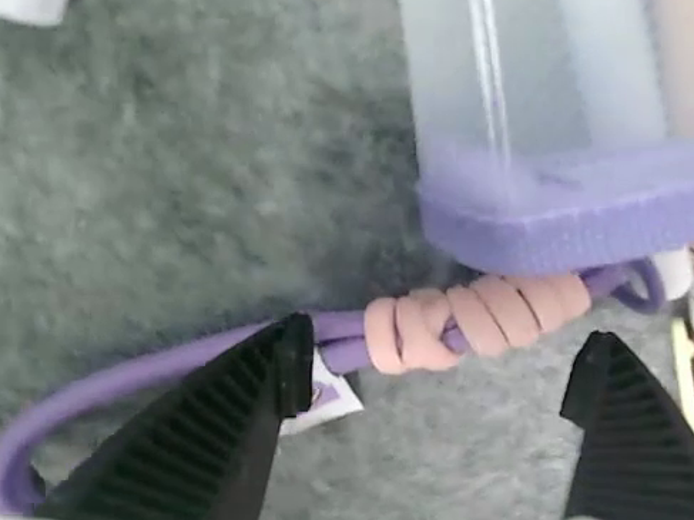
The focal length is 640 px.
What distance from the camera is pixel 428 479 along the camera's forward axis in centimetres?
16.2

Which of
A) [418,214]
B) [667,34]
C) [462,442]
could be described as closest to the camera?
[667,34]

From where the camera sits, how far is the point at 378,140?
13.0cm

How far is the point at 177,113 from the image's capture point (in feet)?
0.427

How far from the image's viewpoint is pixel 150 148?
0.133 metres

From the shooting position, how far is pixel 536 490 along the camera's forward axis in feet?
0.528

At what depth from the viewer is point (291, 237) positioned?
0.458 feet

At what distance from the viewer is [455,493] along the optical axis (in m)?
0.163

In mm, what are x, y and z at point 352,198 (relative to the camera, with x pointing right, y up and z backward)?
(1, 13, -135)

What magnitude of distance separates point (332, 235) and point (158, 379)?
0.166ft

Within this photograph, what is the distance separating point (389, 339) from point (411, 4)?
2.58 inches

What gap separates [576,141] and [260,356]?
0.074 meters

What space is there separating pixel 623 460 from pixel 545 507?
8.0 cm

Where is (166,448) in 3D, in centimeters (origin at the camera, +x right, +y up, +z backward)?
(-2.6, -2.7, -9.4)

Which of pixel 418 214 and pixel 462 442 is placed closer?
pixel 418 214

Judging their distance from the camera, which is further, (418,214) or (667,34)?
(418,214)

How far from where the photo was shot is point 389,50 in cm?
12.3

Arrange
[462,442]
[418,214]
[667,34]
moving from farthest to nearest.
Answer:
[462,442], [418,214], [667,34]

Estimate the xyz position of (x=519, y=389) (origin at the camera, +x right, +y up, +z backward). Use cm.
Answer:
(4.0, -3.0, -15.1)

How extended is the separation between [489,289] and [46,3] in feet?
0.323

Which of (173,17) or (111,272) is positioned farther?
(111,272)

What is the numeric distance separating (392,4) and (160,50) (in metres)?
0.046

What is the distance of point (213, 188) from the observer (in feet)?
0.447
